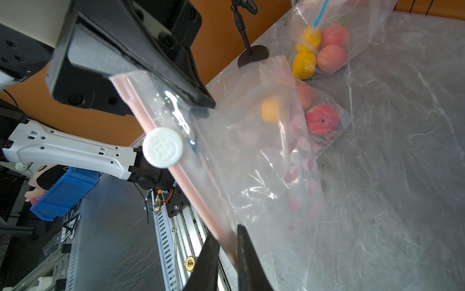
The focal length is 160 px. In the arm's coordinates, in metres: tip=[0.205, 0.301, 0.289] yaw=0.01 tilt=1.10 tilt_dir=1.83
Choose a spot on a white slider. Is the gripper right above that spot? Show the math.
White slider: pixel (163, 148)
Spot straight below the gripper: (228, 235)
Offset right in the picture ≈ 0.000 m
Offset up in the picture ≈ 0.022 m
Picture right, in the arm's axes = (cos(yaw), sin(yaw)) = (cos(0.01), sin(0.01)) = (1.000, 0.010)
Picture up, in the arm's axes = (-sin(yaw), cos(yaw)) = (-0.010, 1.000)
Move = offset right * picture right + offset up * picture up = 0.000 * (1.000, 0.010) + 0.022 * (-0.010, 1.000) = (0.000, 0.022) m
Goal = tip + move = (0.205, 0.301) + (0.000, 0.022) = (0.205, 0.323) m
Distance to move = sqrt(0.000^2 + 0.022^2) = 0.022 m
Lined up (within 0.02 m)? 0.022 >= 0.02, so no
